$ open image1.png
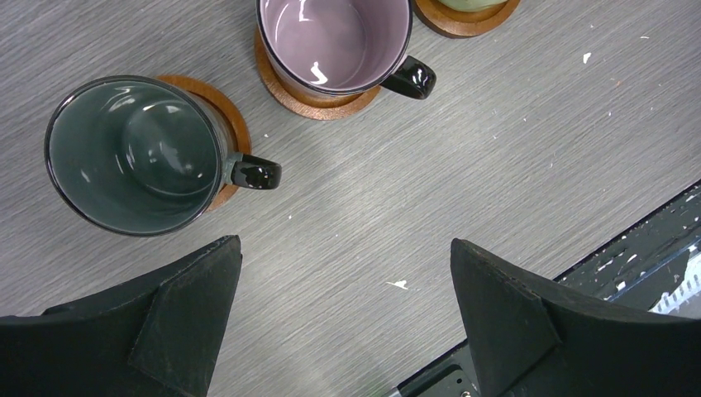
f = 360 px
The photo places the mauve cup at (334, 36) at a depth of 11 inches.
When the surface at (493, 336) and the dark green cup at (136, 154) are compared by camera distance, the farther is the dark green cup at (136, 154).
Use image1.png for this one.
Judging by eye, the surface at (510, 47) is 13 inches from the camera.
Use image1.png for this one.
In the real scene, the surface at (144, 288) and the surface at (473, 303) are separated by 4 inches, point to point.
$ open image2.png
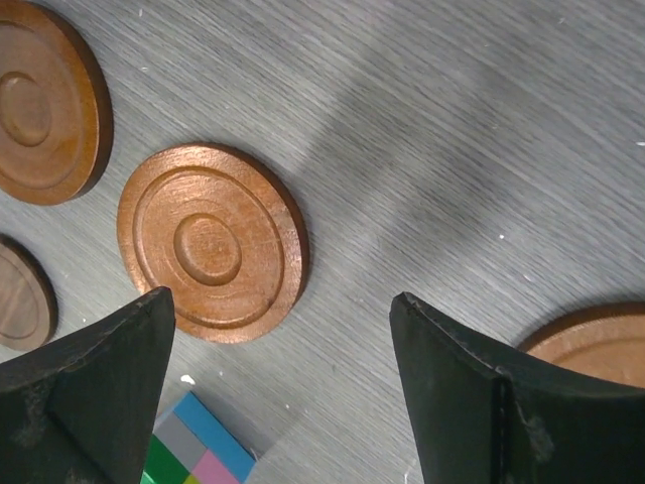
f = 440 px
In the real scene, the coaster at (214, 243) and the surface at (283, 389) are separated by 4 inches, point to point.
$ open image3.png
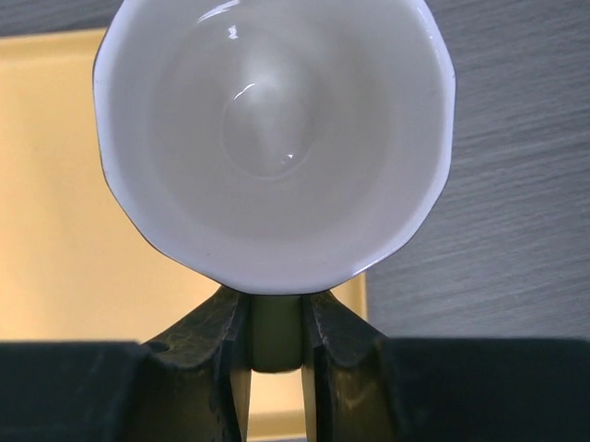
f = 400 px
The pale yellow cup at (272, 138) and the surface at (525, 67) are 6 inches apart.
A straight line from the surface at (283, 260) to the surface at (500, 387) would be 3 inches long.
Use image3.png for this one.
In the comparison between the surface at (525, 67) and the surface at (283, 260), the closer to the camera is the surface at (283, 260).
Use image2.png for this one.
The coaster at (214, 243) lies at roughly 9 inches from the camera.
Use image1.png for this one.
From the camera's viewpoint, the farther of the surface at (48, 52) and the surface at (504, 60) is the surface at (504, 60).
